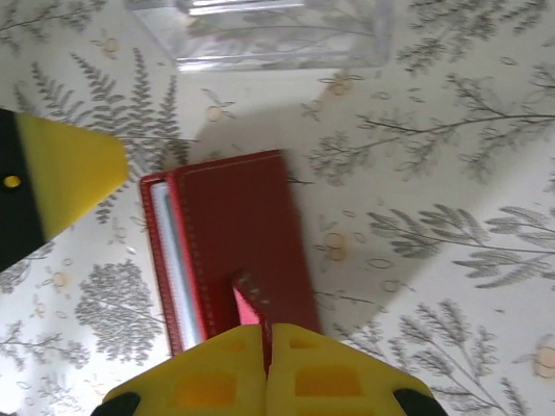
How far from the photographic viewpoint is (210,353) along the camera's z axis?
3.04 inches

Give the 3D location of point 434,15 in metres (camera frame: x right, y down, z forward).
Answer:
(0.067, -0.082, 0.171)

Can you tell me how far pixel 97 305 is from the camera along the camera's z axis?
0.241 metres

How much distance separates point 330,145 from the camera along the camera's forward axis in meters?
0.190

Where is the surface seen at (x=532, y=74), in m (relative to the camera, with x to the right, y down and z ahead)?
(0.103, -0.054, 0.164)

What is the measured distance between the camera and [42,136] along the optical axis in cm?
10.9

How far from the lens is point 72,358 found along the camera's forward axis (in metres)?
0.252

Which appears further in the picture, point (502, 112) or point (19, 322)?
point (19, 322)

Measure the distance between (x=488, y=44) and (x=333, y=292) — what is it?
0.128 meters

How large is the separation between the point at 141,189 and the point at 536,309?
0.190 metres

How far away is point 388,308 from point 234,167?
0.098m

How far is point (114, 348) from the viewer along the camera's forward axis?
0.792ft

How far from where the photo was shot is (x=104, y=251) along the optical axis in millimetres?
234

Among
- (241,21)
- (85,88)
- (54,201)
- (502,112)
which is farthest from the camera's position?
(85,88)

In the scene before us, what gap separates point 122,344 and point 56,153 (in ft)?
0.532

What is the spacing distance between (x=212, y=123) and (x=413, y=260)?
0.385ft

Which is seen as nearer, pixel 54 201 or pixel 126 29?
pixel 54 201

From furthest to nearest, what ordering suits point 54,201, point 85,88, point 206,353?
point 85,88 → point 54,201 → point 206,353

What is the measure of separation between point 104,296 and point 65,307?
0.106 ft

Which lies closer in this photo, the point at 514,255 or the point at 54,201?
the point at 54,201

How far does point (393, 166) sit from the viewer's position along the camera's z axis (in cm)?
18.4

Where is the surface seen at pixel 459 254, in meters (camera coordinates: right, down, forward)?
(0.079, 0.020, 0.181)

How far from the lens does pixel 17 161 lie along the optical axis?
10.4cm
